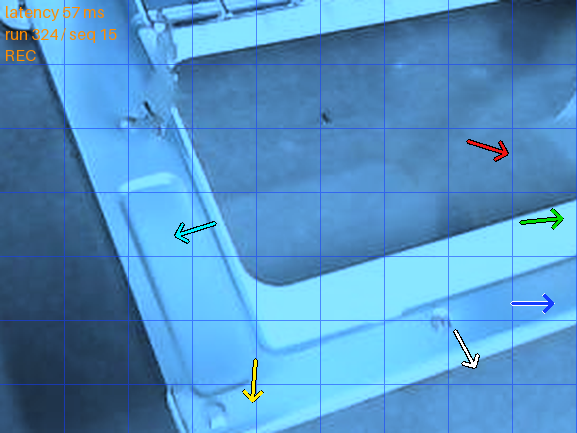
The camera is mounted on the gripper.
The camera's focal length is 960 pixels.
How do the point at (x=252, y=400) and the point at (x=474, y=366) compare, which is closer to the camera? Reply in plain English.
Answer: The point at (x=252, y=400) is nearer.
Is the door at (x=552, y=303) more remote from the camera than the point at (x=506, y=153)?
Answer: nope
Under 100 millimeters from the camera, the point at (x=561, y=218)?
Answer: nope
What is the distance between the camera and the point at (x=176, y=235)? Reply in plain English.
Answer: Estimated at 291 millimeters.
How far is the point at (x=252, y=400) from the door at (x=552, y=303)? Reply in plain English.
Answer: Just about 104 millimeters.
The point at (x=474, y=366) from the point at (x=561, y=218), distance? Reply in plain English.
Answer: Looks like 61 millimeters.
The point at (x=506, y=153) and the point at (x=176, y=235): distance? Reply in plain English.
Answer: It comes to 155 millimeters.
